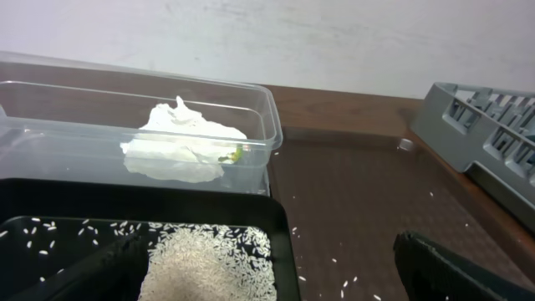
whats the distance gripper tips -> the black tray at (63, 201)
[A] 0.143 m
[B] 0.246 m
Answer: [B]
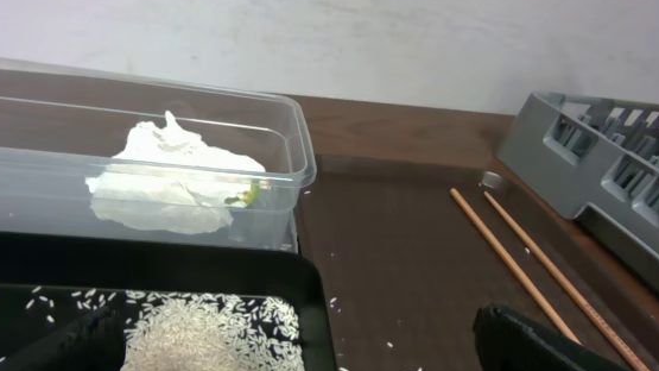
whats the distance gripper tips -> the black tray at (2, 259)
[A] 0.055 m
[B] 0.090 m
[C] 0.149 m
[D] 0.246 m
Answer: [D]
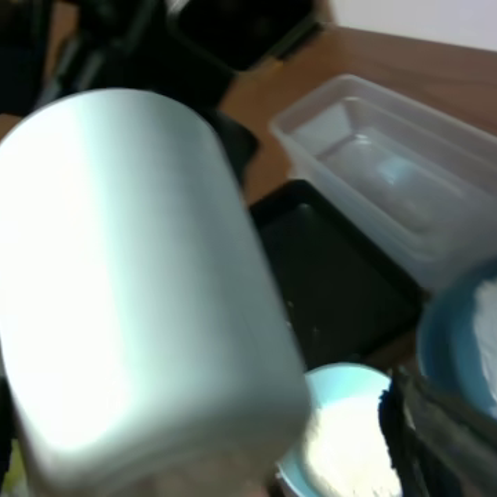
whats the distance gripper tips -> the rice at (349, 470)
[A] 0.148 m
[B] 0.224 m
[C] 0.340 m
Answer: [C]
